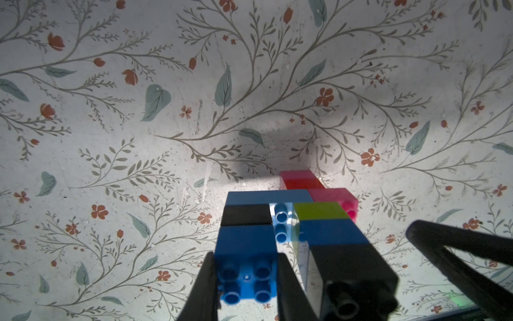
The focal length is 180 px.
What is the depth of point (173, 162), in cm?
17.1
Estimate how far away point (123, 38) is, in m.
0.141
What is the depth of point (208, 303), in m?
0.063
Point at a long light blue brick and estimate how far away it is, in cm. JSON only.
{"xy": [266, 196], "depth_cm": 13.2}
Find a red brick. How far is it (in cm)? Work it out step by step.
Pixel: (300, 181)
Edges: (283, 180), (318, 179)
Size in pixels = √((318 - 283)² + (180 - 179)²) = 35 px
Actual size ≈ 3.2 cm
Depth = focal length · actual size / size in pixels = 180 · 3.2 / 35 = 16.5 cm
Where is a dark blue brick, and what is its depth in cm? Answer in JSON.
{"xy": [247, 244], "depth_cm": 9.1}
